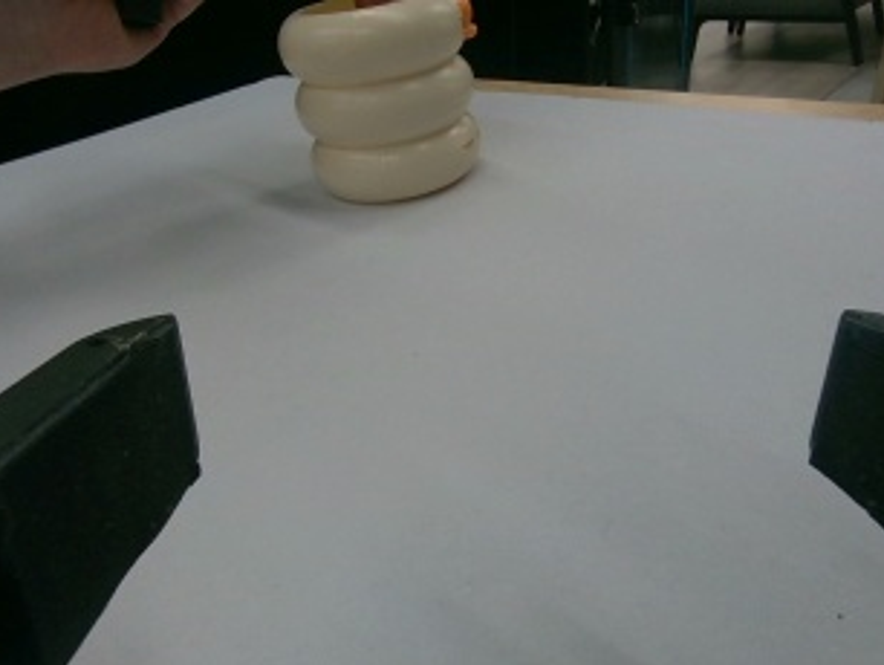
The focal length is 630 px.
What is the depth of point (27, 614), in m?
0.060
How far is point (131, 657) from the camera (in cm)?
15.0
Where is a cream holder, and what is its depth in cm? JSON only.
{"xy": [379, 67], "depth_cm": 31.6}
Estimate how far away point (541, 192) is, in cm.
34.3
